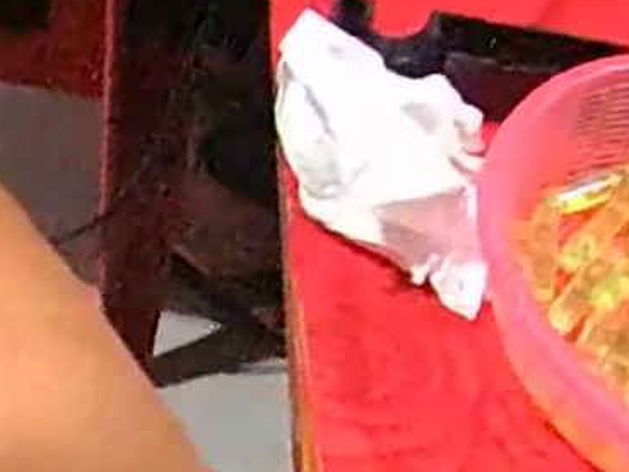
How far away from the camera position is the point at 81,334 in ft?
0.640

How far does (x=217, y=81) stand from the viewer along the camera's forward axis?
2.061 feet

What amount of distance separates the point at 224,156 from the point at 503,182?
306 mm

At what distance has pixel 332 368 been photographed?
14.31 inches

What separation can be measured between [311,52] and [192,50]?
255 mm

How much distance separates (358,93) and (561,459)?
126 mm

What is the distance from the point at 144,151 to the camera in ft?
2.278

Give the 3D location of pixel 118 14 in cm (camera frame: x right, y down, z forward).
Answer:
(-10.0, -11.3, 59.6)

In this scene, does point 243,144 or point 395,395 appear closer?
point 395,395

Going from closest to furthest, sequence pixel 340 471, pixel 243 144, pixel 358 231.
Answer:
pixel 340 471, pixel 358 231, pixel 243 144

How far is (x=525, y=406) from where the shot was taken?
36.3 cm

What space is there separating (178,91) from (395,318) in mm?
306

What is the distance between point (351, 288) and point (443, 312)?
0.100ft

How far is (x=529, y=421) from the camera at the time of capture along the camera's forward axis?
1.184 ft

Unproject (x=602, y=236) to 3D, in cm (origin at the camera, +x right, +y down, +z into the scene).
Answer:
(9.8, 0.0, 40.8)

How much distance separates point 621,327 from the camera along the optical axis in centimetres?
38.5

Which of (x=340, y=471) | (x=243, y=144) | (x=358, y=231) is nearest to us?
(x=340, y=471)

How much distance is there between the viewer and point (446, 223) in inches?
14.92

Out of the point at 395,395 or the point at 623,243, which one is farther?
the point at 623,243

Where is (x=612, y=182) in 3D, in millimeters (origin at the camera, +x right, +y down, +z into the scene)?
(105, -19, 425)

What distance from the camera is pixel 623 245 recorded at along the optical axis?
41.1 centimetres

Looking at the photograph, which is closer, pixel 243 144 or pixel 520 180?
pixel 520 180

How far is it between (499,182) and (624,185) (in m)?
0.056
